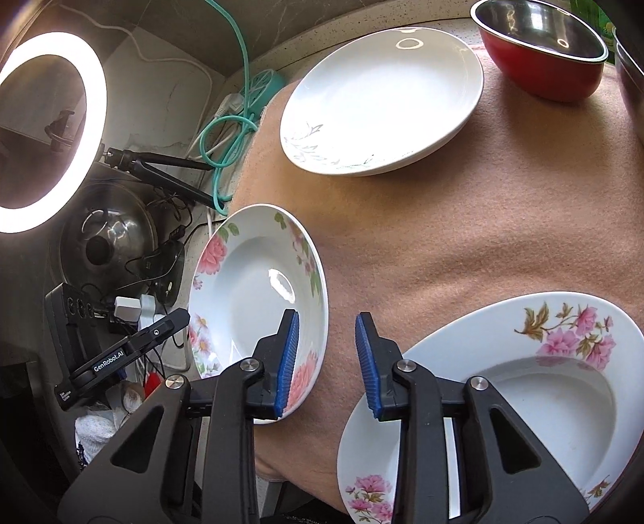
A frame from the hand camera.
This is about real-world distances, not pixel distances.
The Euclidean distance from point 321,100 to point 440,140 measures 145 mm.
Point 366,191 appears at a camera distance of 171 mm.
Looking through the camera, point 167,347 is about 389 mm away.
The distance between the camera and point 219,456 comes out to 38 mm.
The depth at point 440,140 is 115 mm.
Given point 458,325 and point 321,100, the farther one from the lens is point 321,100.
